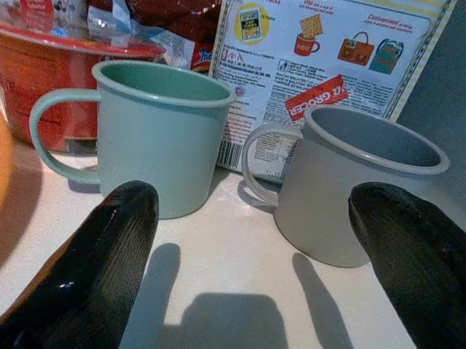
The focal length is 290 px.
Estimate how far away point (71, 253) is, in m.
0.061
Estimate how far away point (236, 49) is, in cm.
20.9
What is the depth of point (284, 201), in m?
0.200
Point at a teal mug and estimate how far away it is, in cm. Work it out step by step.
Pixel: (162, 116)
Opposite edges: (34, 104), (216, 156)
Apparent size = √((216 - 34)² + (156 - 104)²) = 189 px
True size ≈ 10.2 cm
Distance from the camera = focal length · true size / apparent size = 290 · 10.2 / 189 = 15.7 cm
